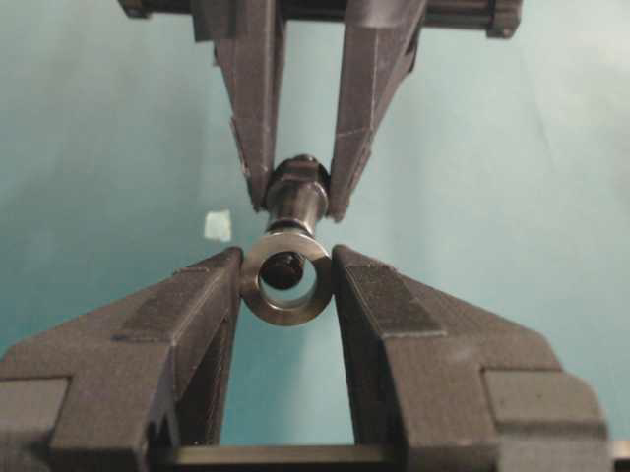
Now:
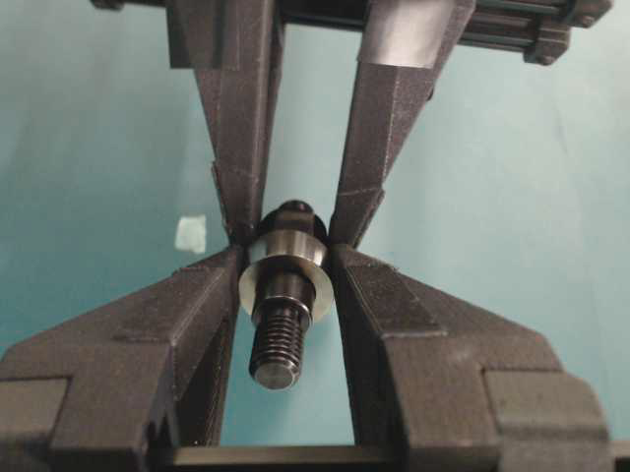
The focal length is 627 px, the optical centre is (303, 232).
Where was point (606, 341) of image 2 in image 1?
[599, 310]
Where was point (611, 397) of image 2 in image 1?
[607, 358]
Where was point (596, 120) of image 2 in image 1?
[575, 122]
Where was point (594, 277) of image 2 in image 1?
[583, 255]
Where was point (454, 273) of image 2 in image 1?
[452, 254]
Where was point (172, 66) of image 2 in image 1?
[196, 41]
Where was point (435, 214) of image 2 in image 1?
[432, 204]
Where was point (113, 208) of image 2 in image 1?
[143, 205]
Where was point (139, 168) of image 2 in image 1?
[164, 172]
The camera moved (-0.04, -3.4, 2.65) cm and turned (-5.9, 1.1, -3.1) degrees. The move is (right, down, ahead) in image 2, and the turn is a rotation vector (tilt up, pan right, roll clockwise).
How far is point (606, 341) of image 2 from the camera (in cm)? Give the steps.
Match in image 1: (599, 310)
Lens distortion: small
With the camera's turn undone = (599, 310) rotated by (5.9, -1.1, 3.1) degrees = (579, 260)
Disparity in y = 260 − 341 = -81 px
Pixels from centre = 260 − 232 = 28 px
Depth = (focal length × move down − pixels from centre × move ahead) / disparity = (627 × (-3.4) − 28 × 2.65) / (-81) = (-2131.8 − 74.2) / (-81) = -2206 / (-81) = 27.2 cm
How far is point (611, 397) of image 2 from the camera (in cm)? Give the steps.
Match in image 1: (607, 358)
Lens distortion: small
With the camera's turn undone = (607, 358) rotated by (5.9, -1.1, 3.1) degrees = (582, 307)
Disparity in y = 307 − 397 = -90 px
Pixels from centre = 307 − 232 = 75 px
Depth = (focal length × move down − pixels from centre × move ahead) / disparity = (627 × (-3.4) − 75 × 2.65) / (-90) = (-2131.8 − 198.75) / (-90) = -2330.55 / (-90) = 25.9 cm
